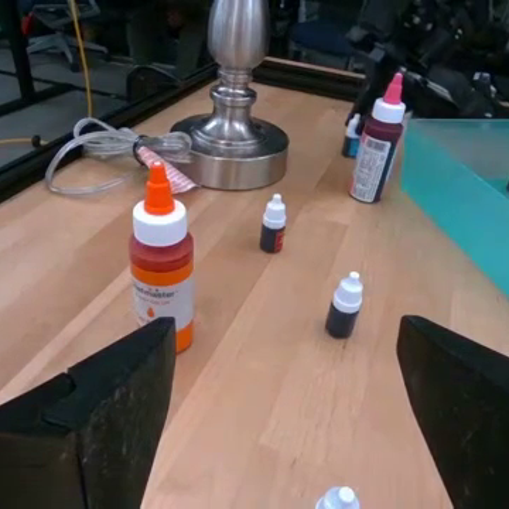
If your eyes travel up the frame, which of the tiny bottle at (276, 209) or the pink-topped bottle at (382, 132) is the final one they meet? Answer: the pink-topped bottle
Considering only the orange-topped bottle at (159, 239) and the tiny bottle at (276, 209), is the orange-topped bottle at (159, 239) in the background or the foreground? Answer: the foreground
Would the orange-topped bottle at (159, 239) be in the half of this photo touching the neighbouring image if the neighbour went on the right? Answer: no
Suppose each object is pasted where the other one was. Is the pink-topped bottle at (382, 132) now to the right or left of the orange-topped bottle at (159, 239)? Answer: left
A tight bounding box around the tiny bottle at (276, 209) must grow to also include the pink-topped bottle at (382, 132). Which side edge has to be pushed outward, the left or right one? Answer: right
